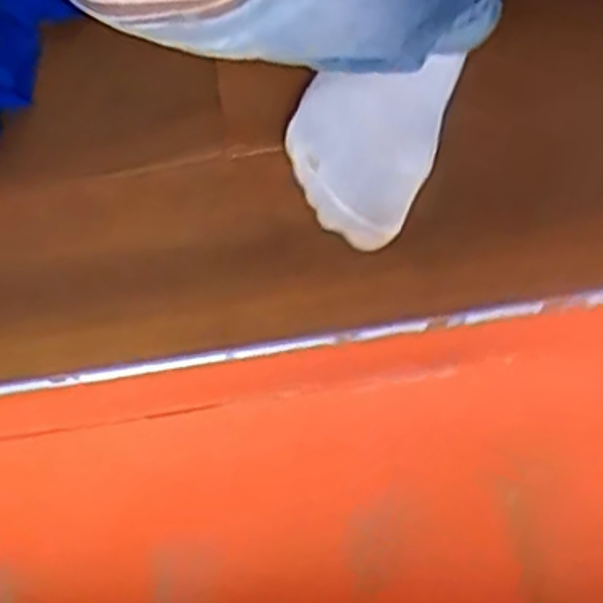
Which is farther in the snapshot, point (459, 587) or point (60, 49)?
point (60, 49)

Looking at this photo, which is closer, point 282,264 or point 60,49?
point 282,264

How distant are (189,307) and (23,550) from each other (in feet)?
0.632

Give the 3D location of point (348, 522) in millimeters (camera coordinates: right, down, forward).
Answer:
(30, 141, 599)

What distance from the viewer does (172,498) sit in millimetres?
609

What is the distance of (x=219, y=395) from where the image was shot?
0.628m

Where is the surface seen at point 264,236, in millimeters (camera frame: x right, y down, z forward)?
(-25, -44, 654)

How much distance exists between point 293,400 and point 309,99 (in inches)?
8.37

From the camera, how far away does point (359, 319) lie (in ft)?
2.063

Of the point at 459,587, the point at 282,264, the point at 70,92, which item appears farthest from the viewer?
the point at 70,92

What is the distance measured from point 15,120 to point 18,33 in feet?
0.233

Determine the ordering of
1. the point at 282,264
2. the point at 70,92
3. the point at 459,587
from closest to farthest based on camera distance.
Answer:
the point at 459,587 < the point at 282,264 < the point at 70,92

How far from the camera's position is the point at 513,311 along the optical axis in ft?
2.050

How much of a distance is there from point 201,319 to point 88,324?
0.078 m

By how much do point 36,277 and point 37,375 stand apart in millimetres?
71

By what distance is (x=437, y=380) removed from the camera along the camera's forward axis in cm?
62.1

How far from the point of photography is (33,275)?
0.661 metres

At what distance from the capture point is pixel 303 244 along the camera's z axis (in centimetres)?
64.6

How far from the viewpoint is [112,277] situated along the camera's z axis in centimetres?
65.8

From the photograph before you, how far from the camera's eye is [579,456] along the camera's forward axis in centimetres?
59.7

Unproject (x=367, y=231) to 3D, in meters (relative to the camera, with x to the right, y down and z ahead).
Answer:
(0.043, -0.045, 0.627)

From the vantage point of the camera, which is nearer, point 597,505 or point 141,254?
point 597,505

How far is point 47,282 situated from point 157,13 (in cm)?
36.1
